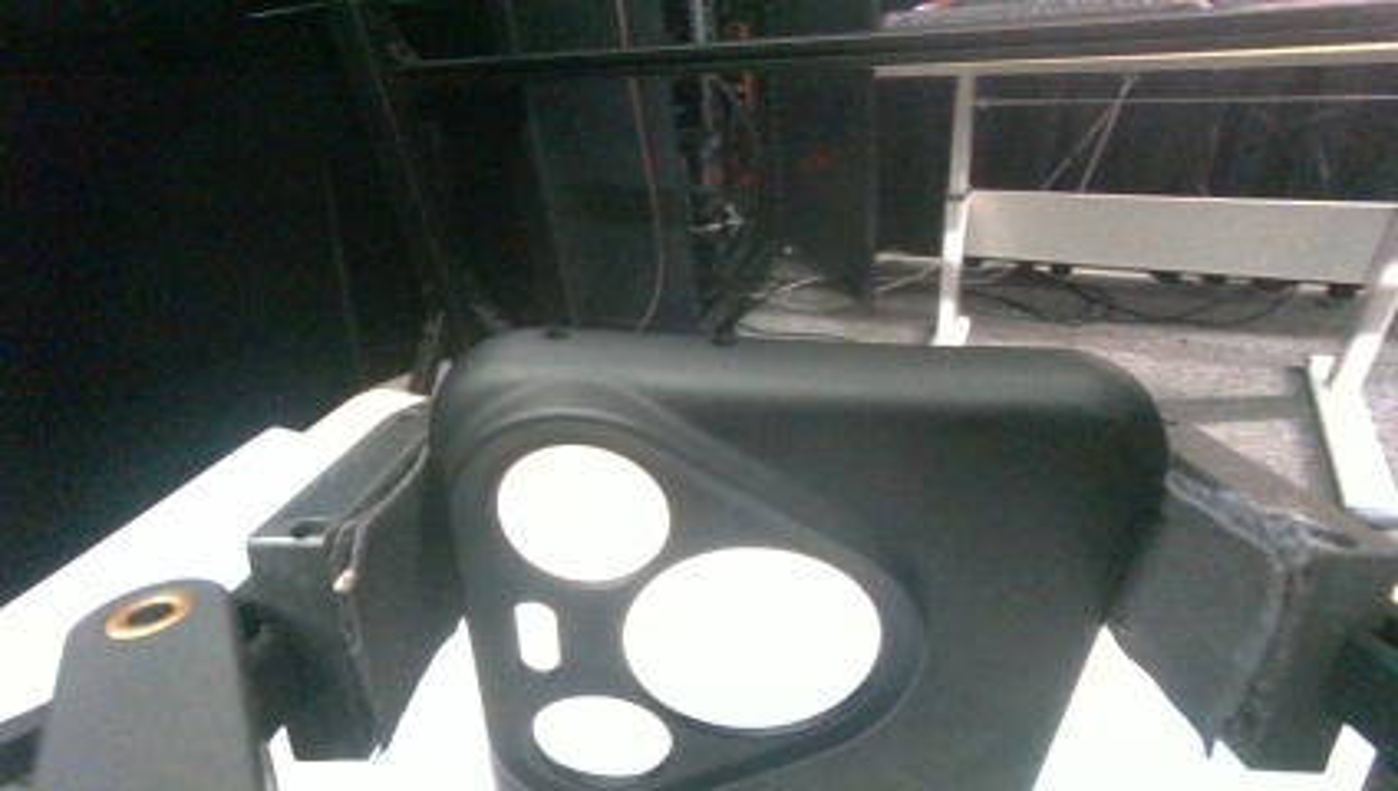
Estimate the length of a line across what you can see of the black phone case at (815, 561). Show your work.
Real span ≈ 7.5 cm
Edge pixels: (458, 557), (1127, 565)
Apparent span = sqrt((1127 - 458)^2 + (565 - 557)^2) = 669 px
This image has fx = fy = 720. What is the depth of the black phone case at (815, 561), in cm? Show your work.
Distance = focal length * real span / apparent span = 720 * 7.5 / 669 = 8.1 cm
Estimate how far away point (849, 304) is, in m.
1.96
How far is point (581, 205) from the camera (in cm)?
146.6
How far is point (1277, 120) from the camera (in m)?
1.43
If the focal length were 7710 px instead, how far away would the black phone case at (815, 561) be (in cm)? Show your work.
Distance = focal length * real span / apparent span = 7710 * 7.5 / 669 = 86.4 cm
